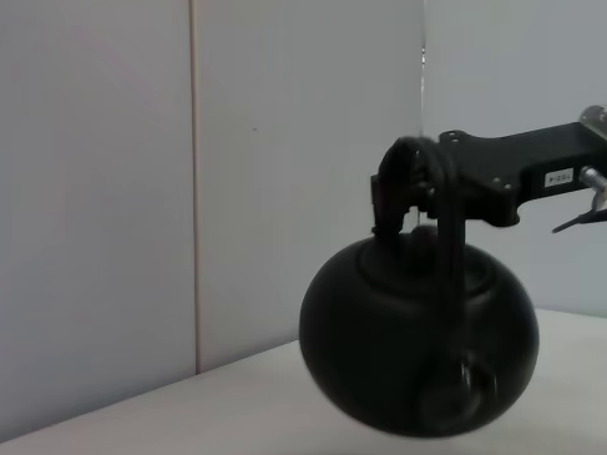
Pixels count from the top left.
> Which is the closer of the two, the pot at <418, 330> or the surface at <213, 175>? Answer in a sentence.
Measured from the camera, the closer of the pot at <418, 330> and the surface at <213, 175> is the pot at <418, 330>.
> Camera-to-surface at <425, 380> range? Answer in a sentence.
The camera sees the surface at <425, 380> at a depth of 35.8 centimetres.
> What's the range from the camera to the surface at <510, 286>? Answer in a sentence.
The surface at <510, 286> lies at roughly 38.3 centimetres from the camera.
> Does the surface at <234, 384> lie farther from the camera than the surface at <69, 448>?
yes
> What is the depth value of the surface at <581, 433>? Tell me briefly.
The depth of the surface at <581, 433> is 52.5 centimetres.
